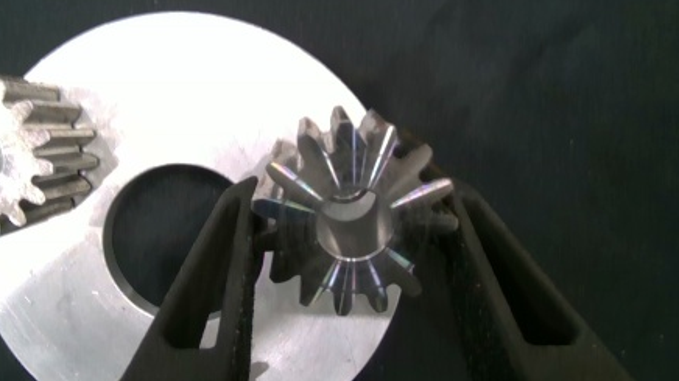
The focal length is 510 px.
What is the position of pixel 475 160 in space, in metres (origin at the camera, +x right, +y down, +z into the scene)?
(0.041, -0.009, 0.159)

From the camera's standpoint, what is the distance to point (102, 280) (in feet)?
0.499

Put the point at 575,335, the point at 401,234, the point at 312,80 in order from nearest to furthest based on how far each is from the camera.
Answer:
the point at 575,335 → the point at 401,234 → the point at 312,80

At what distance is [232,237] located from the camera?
0.332 ft

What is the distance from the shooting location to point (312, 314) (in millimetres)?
156

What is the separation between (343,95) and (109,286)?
93mm

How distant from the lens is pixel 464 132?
15.8 centimetres

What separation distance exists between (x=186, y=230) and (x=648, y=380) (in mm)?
158

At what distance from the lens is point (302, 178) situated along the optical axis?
3.88 inches

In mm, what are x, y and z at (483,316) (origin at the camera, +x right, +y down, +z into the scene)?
(25, 22, 88)

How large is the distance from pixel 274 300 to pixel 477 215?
7.4 cm

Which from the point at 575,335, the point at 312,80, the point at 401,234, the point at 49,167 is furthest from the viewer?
the point at 312,80

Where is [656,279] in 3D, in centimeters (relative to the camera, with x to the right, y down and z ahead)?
(9.9, 2.8, 16.5)

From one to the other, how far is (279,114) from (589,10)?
3.73 inches

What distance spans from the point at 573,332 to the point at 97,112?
13.5cm

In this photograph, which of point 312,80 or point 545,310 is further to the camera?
point 312,80

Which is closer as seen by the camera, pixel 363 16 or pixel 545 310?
pixel 545 310

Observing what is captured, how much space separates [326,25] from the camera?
0.153 metres

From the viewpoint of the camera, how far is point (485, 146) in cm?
15.8

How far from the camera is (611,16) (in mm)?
155

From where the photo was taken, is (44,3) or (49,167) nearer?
(49,167)

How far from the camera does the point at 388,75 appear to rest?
15.5cm
